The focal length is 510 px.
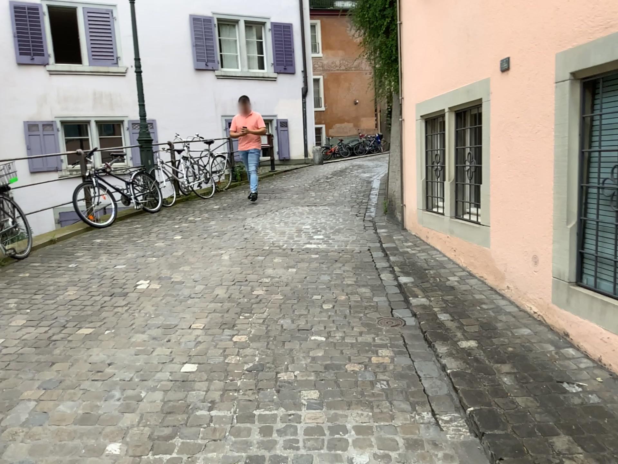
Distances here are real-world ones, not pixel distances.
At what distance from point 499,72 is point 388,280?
1754mm

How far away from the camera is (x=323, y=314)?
3.55 metres

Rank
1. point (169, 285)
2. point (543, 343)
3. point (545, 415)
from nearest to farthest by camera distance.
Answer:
point (545, 415), point (543, 343), point (169, 285)

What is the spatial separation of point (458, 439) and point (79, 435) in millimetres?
1623

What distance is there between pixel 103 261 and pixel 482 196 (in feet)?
11.6

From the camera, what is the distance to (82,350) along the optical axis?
3.01 meters

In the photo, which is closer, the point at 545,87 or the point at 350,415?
the point at 350,415

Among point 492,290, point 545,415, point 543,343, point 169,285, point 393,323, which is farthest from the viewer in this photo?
point 169,285

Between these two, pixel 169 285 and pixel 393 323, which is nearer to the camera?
pixel 393 323

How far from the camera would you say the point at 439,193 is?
4926 mm

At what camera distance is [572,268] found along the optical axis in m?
2.80

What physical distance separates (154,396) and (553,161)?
2.49 m

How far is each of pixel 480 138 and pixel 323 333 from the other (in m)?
2.00

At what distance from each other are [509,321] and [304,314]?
132 centimetres

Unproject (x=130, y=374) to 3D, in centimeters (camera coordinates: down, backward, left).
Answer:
(76, -273, 92)

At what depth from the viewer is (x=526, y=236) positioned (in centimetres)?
324

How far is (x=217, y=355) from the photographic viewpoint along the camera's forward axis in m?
2.95

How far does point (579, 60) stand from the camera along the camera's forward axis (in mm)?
2617

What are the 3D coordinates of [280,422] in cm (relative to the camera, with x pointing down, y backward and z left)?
(85, -230, 11)

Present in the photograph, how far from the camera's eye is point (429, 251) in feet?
16.2

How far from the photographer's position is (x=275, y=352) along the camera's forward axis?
9.78 ft

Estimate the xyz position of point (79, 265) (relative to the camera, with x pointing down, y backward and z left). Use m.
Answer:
(0.32, -4.83, 2.11)
